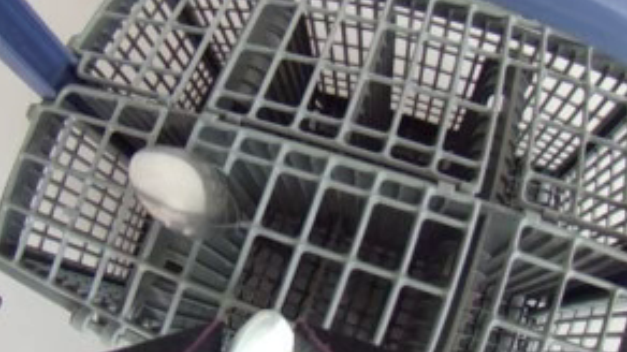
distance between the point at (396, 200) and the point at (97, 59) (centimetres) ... 11.8
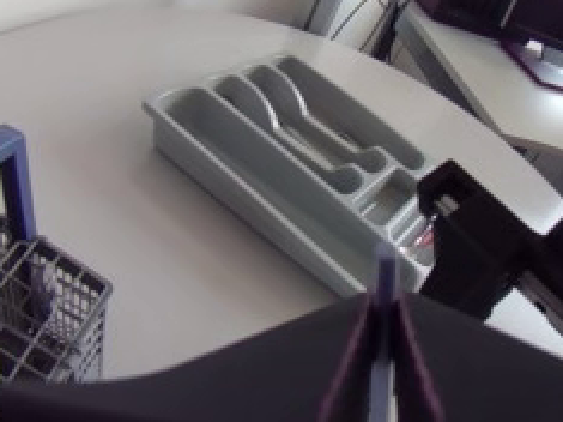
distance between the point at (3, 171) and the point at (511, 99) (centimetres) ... 108.9
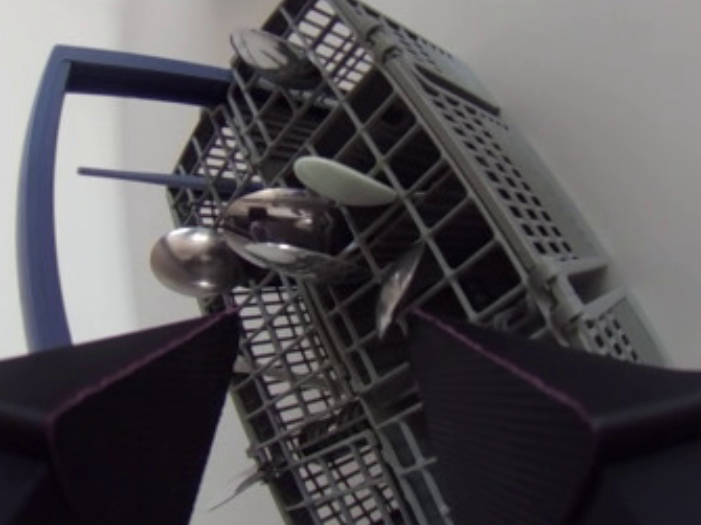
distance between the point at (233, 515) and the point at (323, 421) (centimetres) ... 34.4
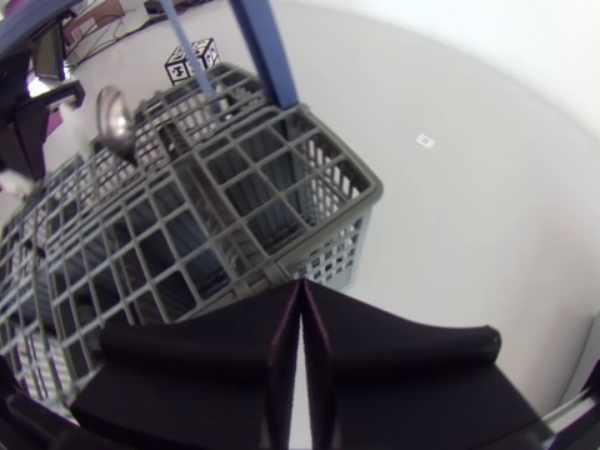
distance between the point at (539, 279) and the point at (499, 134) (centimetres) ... 18.2
